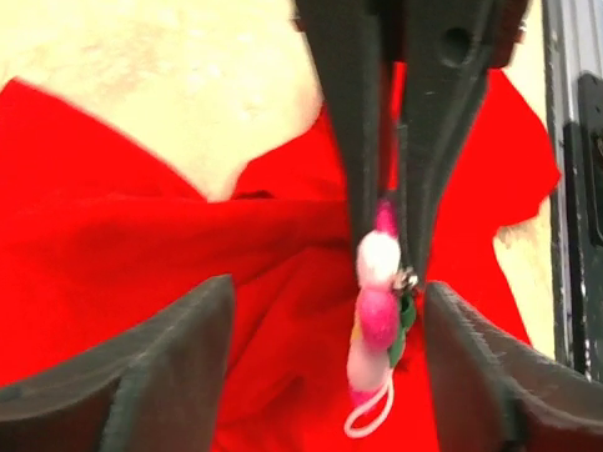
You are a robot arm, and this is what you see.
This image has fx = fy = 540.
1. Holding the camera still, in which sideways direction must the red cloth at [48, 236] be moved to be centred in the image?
right
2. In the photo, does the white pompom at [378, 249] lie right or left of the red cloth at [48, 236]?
right
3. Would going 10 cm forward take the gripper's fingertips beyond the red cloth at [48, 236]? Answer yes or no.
yes
